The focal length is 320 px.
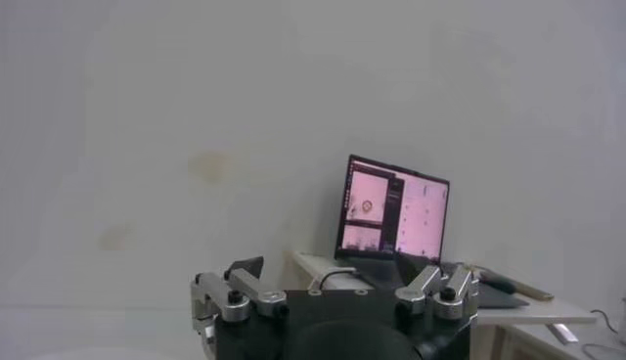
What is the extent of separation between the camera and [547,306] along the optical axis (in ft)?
2.578

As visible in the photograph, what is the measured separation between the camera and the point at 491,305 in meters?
0.643

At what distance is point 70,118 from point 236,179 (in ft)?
1.107

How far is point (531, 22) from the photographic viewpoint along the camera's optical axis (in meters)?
1.101

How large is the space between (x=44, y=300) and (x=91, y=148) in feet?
0.988

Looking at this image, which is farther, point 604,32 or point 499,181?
point 604,32

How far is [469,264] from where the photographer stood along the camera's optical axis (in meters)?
1.065

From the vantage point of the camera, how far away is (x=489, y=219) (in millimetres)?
1092

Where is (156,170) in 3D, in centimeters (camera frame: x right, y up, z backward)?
(-33.6, 3.2, -67.7)

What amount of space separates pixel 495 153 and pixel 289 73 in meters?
0.752

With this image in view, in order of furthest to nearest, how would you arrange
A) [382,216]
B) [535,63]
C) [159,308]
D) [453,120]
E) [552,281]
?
[552,281], [535,63], [453,120], [382,216], [159,308]

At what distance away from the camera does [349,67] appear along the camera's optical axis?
84.7 centimetres

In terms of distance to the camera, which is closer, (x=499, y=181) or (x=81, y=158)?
(x=81, y=158)

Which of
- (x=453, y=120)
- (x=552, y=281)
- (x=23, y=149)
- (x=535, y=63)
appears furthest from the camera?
(x=552, y=281)

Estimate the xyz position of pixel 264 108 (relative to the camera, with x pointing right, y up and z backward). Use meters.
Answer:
(-0.120, 0.184, -0.763)

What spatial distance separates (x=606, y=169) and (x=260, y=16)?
152.4 centimetres

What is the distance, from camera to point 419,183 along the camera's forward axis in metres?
0.894

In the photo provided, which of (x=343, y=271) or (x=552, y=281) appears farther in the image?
(x=552, y=281)

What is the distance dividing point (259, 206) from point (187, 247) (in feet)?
0.600

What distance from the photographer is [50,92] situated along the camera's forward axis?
60.2cm

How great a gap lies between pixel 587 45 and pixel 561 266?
867mm

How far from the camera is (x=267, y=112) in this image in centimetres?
76.6

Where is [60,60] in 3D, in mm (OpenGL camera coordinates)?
(-485, 239, -606)
